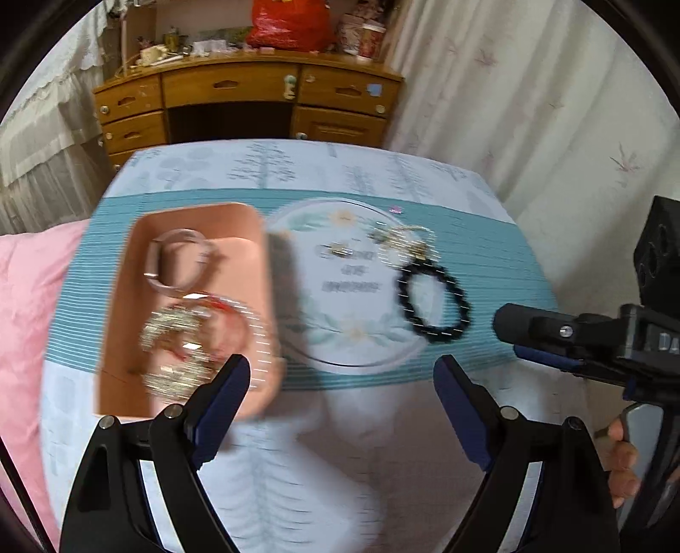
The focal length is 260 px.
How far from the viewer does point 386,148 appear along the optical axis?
866 mm

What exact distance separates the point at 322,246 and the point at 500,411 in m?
0.222

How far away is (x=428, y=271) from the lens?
0.879 feet

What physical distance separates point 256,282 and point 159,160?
0.288 m

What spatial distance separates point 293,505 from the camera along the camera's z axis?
0.136 m

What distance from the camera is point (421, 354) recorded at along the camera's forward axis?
21.9cm

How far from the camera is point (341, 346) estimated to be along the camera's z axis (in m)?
0.209

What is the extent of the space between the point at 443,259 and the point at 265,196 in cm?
22.0

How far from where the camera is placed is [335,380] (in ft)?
0.635

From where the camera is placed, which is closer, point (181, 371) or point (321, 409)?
point (181, 371)

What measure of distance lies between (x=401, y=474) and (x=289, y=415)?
0.324 feet

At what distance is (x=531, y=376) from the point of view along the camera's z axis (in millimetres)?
227

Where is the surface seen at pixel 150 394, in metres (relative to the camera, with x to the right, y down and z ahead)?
(-0.144, 0.081, 0.150)

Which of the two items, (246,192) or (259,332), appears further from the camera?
(246,192)

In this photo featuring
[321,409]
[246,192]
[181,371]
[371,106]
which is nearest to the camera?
[181,371]

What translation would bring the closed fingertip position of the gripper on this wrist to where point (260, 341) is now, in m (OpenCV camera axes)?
(-0.060, 0.006, 0.063)

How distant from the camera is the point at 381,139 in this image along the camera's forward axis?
0.876 m

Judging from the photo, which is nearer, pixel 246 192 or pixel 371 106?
pixel 246 192

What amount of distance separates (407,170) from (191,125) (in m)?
0.957

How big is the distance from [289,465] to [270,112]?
3.349 ft

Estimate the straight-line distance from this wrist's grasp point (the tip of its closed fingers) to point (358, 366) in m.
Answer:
0.079

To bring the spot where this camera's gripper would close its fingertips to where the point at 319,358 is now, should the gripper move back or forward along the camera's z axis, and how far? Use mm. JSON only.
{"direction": "forward", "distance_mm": 69}

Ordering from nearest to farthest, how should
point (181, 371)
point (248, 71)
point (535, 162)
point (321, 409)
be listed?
point (181, 371) → point (321, 409) → point (535, 162) → point (248, 71)

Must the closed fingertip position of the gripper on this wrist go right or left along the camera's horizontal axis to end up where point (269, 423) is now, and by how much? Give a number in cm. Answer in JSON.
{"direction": "left", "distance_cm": 4.9}

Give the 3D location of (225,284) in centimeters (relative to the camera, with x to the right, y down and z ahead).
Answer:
(-9.9, -0.3, 21.4)

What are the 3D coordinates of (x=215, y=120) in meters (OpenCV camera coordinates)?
(-0.497, -0.678, 0.809)

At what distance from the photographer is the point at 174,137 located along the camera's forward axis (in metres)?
0.755
